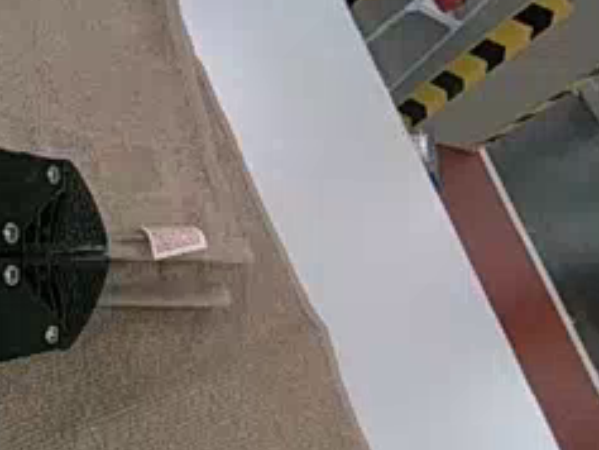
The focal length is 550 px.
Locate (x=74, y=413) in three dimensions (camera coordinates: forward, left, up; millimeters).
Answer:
(220, 92, -77)

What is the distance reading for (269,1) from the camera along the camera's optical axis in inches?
18.61

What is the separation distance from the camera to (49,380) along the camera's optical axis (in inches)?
8.63

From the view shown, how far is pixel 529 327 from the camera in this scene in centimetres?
254.7

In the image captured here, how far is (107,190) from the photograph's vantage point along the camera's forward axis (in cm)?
26.8

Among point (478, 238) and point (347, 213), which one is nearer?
point (347, 213)

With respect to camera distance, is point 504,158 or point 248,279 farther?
point 504,158

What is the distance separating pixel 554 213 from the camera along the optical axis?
354.7 cm

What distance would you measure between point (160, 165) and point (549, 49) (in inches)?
90.22

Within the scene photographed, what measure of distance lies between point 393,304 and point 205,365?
0.16 metres

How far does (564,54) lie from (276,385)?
7.897 ft

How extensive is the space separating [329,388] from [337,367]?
15mm

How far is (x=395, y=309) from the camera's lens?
38.2 cm

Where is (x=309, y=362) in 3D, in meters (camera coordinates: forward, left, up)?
(0.310, -0.006, -0.079)

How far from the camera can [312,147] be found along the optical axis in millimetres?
411

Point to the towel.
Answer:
(216, 415)

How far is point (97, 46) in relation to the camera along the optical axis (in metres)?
0.31

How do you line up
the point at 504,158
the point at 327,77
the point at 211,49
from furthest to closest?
the point at 504,158
the point at 327,77
the point at 211,49
